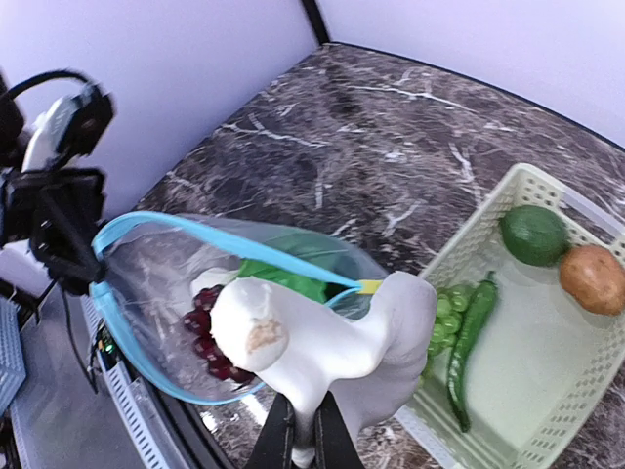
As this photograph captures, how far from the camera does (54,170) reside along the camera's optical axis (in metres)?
0.209

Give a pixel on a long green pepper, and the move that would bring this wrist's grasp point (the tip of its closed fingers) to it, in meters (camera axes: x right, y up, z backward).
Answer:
(469, 337), offset (0.169, -0.052, -0.209)

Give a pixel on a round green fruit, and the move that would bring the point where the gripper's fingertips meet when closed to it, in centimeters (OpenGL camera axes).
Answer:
(534, 234), offset (24.7, 5.2, -20.6)

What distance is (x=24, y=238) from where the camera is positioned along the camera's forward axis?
20.6 centimetres

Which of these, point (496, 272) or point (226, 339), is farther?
point (496, 272)

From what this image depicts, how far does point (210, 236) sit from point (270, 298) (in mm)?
148

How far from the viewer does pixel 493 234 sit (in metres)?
0.371

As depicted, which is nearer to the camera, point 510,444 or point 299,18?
point 510,444

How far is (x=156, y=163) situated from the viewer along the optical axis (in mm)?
696

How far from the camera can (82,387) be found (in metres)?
0.465

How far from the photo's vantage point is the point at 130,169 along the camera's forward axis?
65.7 centimetres

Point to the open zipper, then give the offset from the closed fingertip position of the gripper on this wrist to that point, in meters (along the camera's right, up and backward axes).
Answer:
[195, 230], offset (-0.072, 0.055, -0.121)

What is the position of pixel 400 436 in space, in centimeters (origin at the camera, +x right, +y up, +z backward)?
(10.2, -21.1, -29.9)

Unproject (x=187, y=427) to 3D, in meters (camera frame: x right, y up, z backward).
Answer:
(-0.153, -0.255, -0.376)

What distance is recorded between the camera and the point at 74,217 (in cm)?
20.2

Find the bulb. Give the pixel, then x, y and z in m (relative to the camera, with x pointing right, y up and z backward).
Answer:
[312,332], at (0.002, -0.024, -0.080)

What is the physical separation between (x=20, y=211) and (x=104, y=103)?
0.106 m

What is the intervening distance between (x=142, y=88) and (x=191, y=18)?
0.182m

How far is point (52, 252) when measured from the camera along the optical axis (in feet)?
0.684

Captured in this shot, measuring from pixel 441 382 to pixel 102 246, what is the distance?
0.340 m

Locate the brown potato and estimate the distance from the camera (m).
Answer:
[592,277], 0.253 m

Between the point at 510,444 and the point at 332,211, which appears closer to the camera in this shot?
the point at 510,444
